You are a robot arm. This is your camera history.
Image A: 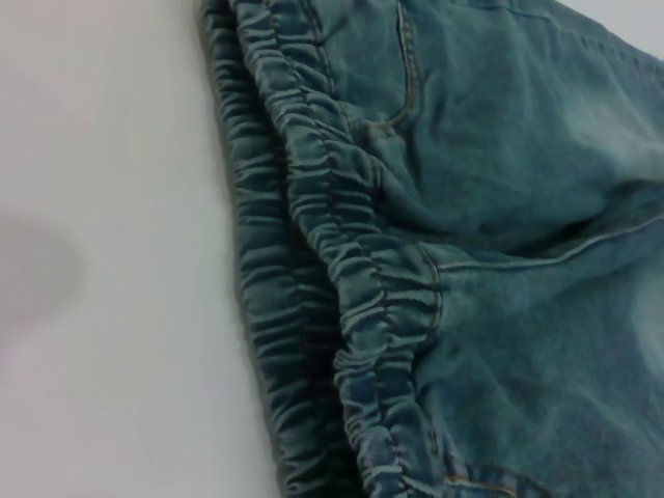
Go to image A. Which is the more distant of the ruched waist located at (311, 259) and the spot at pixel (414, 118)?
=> the spot at pixel (414, 118)
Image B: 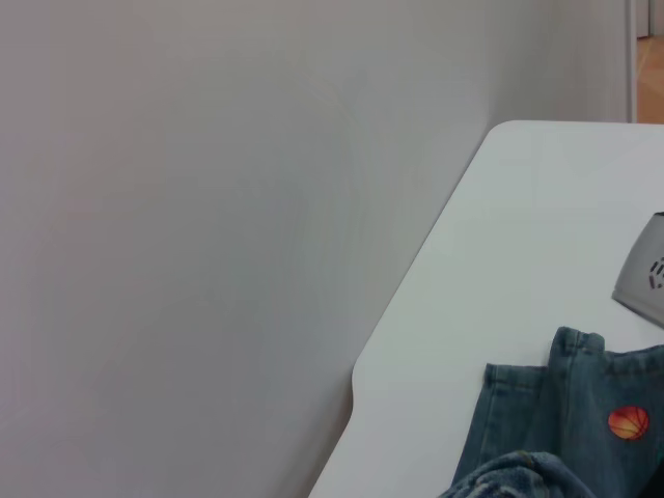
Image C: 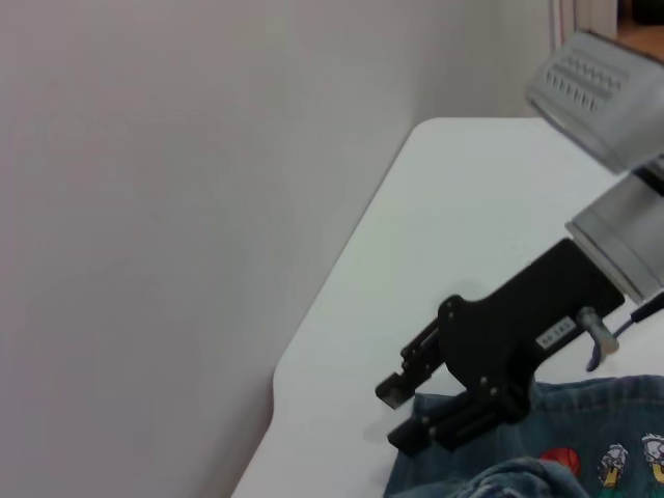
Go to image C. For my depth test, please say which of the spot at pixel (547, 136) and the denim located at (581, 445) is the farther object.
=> the spot at pixel (547, 136)
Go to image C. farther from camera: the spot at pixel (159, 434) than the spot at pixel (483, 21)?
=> no
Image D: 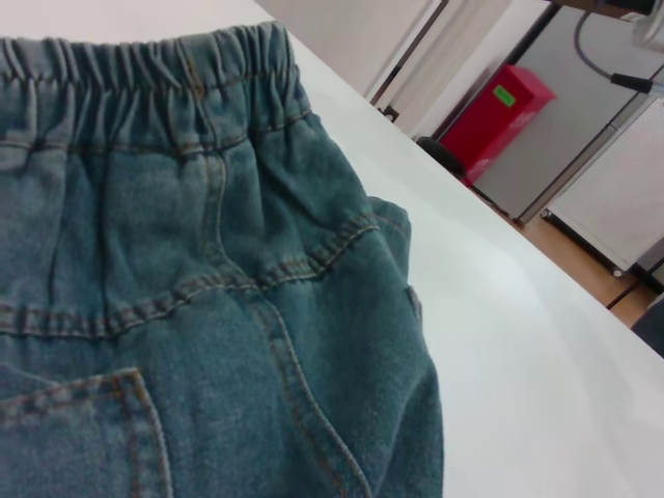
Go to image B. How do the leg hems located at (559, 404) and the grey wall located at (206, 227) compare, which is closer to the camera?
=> the grey wall
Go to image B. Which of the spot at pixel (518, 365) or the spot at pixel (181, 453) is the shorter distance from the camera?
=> the spot at pixel (181, 453)
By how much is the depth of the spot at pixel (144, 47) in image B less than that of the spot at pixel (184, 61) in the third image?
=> 0.067 m
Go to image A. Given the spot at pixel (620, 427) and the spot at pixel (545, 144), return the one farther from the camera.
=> the spot at pixel (545, 144)
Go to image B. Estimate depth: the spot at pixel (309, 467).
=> 0.545 m
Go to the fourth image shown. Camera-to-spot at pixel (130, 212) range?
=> 0.286 m
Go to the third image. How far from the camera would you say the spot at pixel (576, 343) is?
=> 0.481 m
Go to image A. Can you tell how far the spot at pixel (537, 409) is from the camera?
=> 0.278 m
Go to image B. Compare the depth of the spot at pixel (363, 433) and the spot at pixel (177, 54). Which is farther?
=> the spot at pixel (363, 433)
